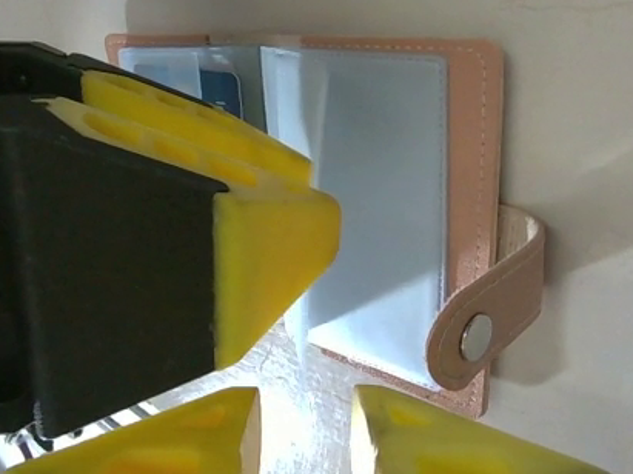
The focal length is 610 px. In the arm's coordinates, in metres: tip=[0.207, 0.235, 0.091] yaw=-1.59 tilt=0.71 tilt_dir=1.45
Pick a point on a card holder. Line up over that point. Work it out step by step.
Card holder: at (430, 288)
Going straight down, the gripper lands at: (430, 314)
Offset right in the picture ≈ -0.018 m
Offset up in the picture ≈ -0.016 m, ignoring height (the point only appears above the landing spot because of the viewpoint)
Picture right, in the arm's axes = (cos(yaw), sin(yaw)) = (cos(-1.59), sin(-1.59)) = (-0.019, -1.000)
Picture up, in the arm's axes = (-sin(yaw), cos(yaw)) = (1.000, -0.019)
Move = offset right · picture right + offset up · picture up = -0.018 · (-0.019, -1.000) + (-0.016) · (1.000, -0.019) = (-0.016, 0.018) m
Goal = tip + move = (0.207, 0.235) + (-0.016, 0.018) = (0.191, 0.253) m
Distance to move = √((-0.016)² + 0.018²) = 0.024 m
Lined up before moving (within 0.02 m)? 0.024 ≥ 0.02, so no
